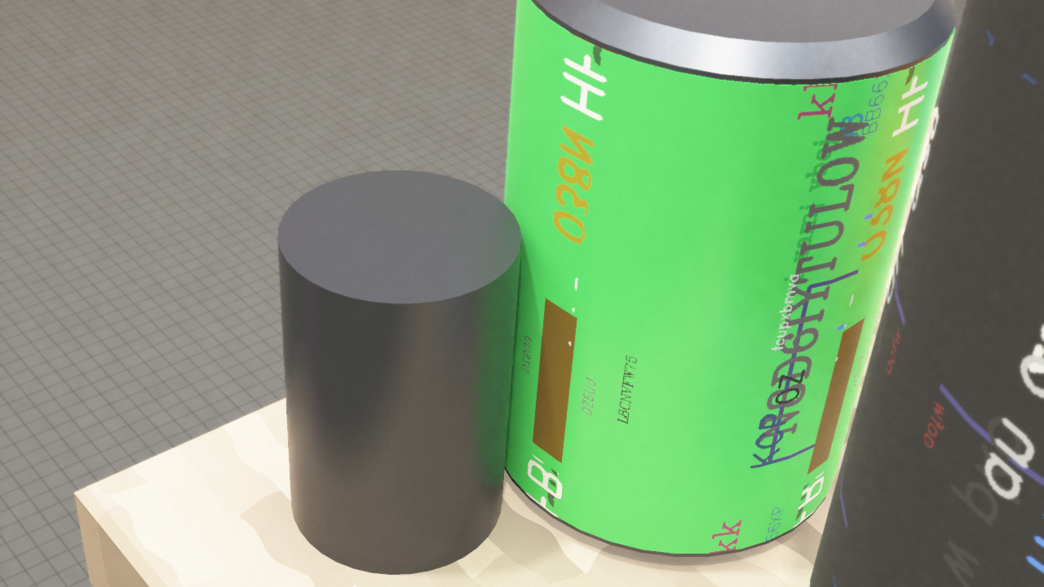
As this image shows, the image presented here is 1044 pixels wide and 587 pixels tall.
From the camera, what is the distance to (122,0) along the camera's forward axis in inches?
95.01

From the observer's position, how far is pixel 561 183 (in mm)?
228

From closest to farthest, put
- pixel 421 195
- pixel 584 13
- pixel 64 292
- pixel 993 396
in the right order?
pixel 993 396
pixel 584 13
pixel 421 195
pixel 64 292

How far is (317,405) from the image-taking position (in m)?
0.240

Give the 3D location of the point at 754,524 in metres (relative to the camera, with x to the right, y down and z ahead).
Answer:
(0.044, 0.044, 0.260)

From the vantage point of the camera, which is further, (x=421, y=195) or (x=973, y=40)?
(x=421, y=195)

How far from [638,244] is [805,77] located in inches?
1.55

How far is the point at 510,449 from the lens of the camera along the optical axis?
0.892 feet

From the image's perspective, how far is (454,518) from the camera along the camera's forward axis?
255 millimetres

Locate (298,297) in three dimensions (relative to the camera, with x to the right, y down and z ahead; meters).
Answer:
(-0.038, 0.001, 0.229)

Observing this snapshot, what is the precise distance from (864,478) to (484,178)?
6.017 ft

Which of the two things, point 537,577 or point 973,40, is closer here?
point 973,40

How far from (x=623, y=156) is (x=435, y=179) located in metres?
0.050

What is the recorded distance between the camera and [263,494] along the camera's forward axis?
0.274m

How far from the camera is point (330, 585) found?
0.837ft

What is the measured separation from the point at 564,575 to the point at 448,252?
0.230ft

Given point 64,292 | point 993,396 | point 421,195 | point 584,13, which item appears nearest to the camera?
point 993,396

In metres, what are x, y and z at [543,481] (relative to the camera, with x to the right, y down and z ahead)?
(0.004, 0.037, 0.265)

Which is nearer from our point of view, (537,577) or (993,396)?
(993,396)

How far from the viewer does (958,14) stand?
8.526 ft

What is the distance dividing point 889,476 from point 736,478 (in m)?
0.090

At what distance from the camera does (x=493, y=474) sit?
10.19 inches

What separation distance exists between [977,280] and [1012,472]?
0.020 metres
